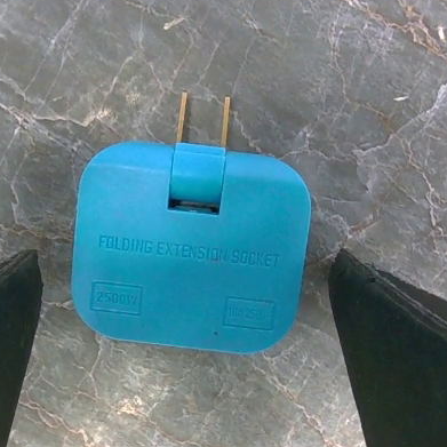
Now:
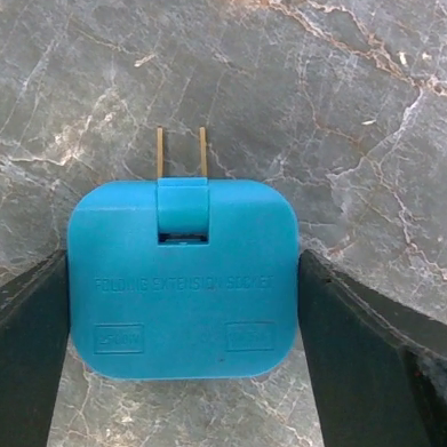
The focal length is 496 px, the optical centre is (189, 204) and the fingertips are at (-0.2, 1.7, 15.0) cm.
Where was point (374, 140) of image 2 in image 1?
[405, 117]
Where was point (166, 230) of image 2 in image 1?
[178, 196]
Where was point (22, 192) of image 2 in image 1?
[44, 151]
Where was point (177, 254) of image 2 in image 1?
[185, 221]
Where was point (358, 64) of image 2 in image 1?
[393, 37]
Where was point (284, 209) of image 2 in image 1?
[299, 189]
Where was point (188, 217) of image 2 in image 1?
[201, 186]
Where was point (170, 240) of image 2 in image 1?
[181, 207]
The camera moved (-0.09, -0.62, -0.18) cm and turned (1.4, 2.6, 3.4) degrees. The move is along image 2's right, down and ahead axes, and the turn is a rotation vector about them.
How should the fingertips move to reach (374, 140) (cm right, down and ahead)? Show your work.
Same point in image 1: (405, 117)
Lens distortion: small
Without the rotation = (405, 117) rotated by (-1.4, -2.6, -3.4) degrees = (373, 119)
Parallax in y = 119 - 140 = -21 px
Pixels from centre = 119 - 204 = -85 px
Depth = (focal length × move down - pixels from centre × move ahead) / parallax = (496 × (-0.62) - (-85) × (-0.18)) / (-21) = (-307.52 - 15.3) / (-21) = -322.82 / (-21) = 15.4 cm
Right of the camera = (x - centre x) × depth / focal length = (374 - 189) × 15.4 / 496 = 5.7 cm
Down from the camera = (y - centre y) × depth / focal length = (140 - 204) × 15.4 / 496 = -2.0 cm
Offset = (right, down, depth) - fingertips = (5.7, -2.0, 15.4) - (-0.2, 1.7, 15.0) = (5.9, -3.7, 0.4) cm
Between the fingers? no
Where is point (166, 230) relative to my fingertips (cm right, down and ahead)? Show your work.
Same point in image 1: (178, 196)
Lens distortion: small
Without the rotation = (178, 196) rotated by (-1.4, -2.6, -3.4) degrees = (155, 209)
Parallax in y = 209 - 230 = -21 px
Pixels from centre = 209 - 204 = 5 px
Depth = (focal length × move down - pixels from centre × move ahead) / parallax = (496 × (-0.62) - 5 × (-0.18)) / (-21) = (-307.52 - (-0.9)) / (-21) = -306.62 / (-21) = 14.6 cm
Right of the camera = (x - centre x) × depth / focal length = (166 - 189) × 14.6 / 496 = -0.7 cm
Down from the camera = (y - centre y) × depth / focal length = (230 - 204) × 14.6 / 496 = 0.8 cm
Offset = (right, down, depth) - fingertips = (-0.7, 0.8, 14.6) - (-0.2, 1.7, 15.0) = (-0.5, -0.9, -0.4) cm
Between the fingers? yes
